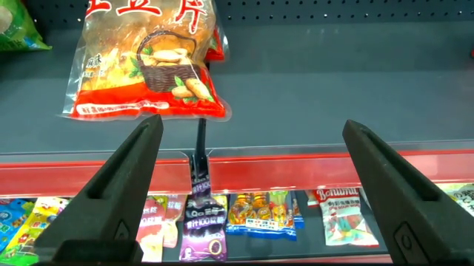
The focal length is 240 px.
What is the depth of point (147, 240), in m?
0.57
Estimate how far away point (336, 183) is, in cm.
24.7
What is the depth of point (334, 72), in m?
0.34
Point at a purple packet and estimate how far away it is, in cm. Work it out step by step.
Location: (203, 244)
Opposite edges: (184, 229), (223, 229)
Size in the image = 223 - 184 = 39 px
Real size ≈ 10.0 cm
Distance = focal length * real size / size in the image = 240 * 10.0 / 39 = 61.5 cm
